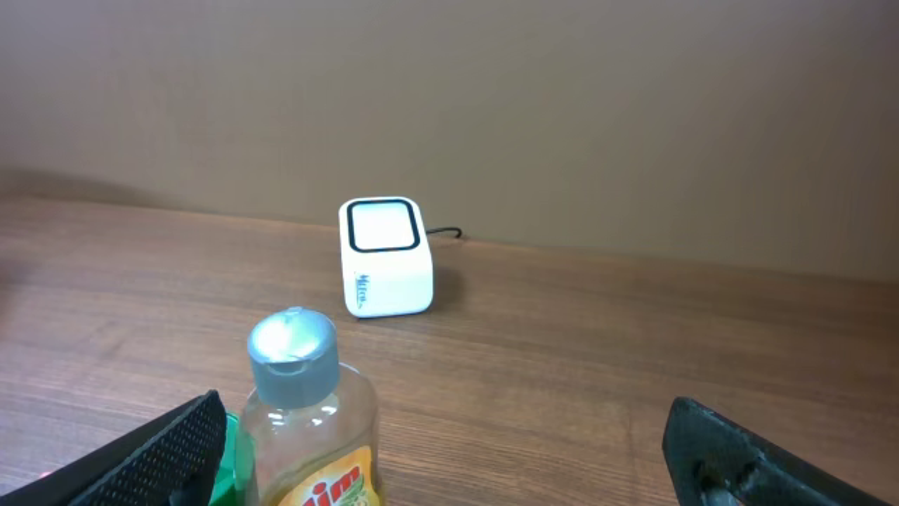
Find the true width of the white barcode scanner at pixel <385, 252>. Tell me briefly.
3.5 in wide.
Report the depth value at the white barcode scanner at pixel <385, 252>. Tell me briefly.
The depth is 18.3 in.
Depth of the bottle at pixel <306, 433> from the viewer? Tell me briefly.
It's roughly 6.7 in from the lens.
